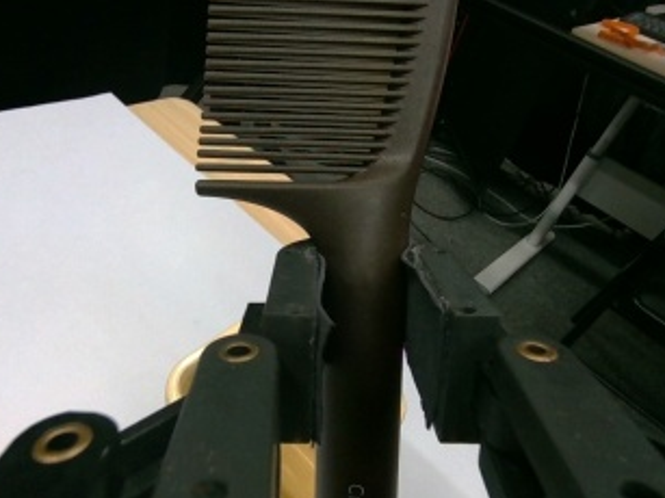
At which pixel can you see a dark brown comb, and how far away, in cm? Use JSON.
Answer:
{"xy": [341, 111], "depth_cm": 8.0}

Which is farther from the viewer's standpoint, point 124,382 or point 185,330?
point 185,330

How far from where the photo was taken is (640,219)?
1387 millimetres

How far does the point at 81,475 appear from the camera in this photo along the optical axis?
0.168ft

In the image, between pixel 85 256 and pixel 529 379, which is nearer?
pixel 529 379

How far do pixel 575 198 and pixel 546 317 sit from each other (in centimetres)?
53.1

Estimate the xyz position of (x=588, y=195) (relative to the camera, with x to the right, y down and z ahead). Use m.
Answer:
(0.788, -0.164, 1.465)

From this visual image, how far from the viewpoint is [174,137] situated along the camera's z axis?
51.9 centimetres

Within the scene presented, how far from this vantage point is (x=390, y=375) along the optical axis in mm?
88

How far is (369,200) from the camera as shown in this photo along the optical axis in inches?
3.13

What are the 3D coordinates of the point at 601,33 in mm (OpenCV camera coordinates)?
(542, -435, 957)

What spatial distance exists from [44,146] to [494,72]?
143.8 cm

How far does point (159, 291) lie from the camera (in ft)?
1.141

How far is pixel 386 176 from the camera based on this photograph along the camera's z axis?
7.9 cm

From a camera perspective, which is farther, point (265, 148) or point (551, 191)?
point (551, 191)

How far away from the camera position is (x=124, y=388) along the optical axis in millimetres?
287

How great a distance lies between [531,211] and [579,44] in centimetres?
105.2

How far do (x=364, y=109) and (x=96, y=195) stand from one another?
0.389 m
